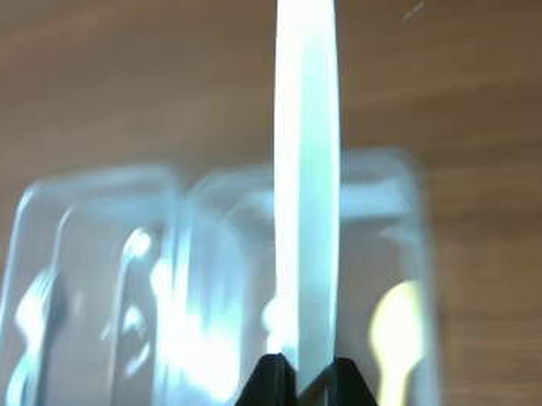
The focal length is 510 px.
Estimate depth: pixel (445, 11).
36.6cm

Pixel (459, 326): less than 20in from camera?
yes

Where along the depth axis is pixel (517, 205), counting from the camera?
31.0cm

